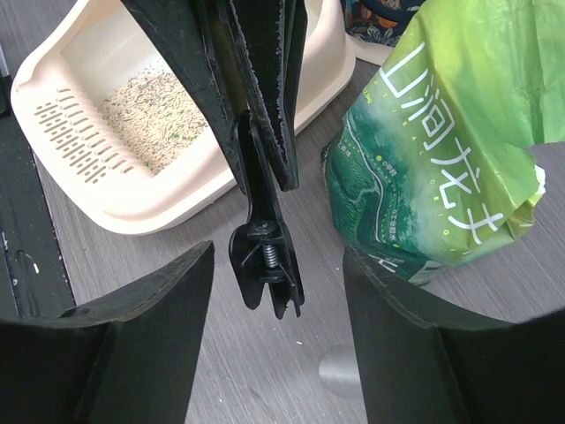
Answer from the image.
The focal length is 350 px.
### The green litter bag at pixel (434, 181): left or right of the hand?
[a] right
[b] left
[a]

### Relative to my fingertips, how far to the side is the black plastic clip, in millimetres? No need to be exact.
Left by 6mm.

### What's the approach-axis offset to the green litter bag from the fingertips?
[a] 107mm
[b] 1143mm
[c] 236mm
[d] 519mm
[a]

